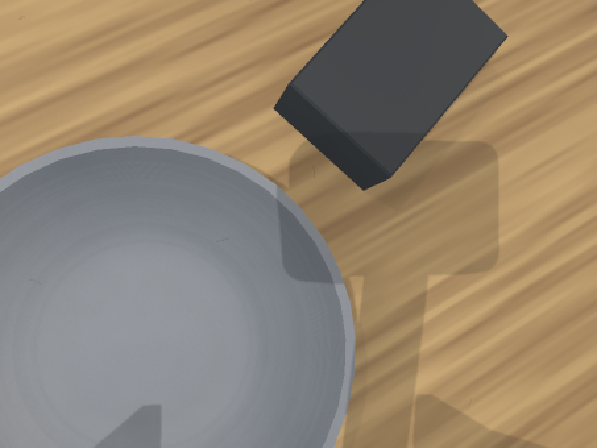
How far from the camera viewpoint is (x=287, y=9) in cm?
23.1

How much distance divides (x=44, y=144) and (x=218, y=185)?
0.201 ft

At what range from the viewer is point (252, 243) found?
0.674 feet

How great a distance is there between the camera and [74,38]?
0.214m

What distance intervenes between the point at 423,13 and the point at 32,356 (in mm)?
164

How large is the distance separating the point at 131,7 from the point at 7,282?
0.100 metres

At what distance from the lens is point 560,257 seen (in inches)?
9.60

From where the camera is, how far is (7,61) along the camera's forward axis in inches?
8.24

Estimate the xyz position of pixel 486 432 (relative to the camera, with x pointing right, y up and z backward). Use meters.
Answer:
(0.069, -0.077, -0.231)

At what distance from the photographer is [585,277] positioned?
0.245m

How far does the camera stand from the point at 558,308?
24.1 centimetres

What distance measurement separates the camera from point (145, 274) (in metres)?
0.208

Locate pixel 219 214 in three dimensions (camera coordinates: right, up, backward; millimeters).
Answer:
(-25, 3, -203)
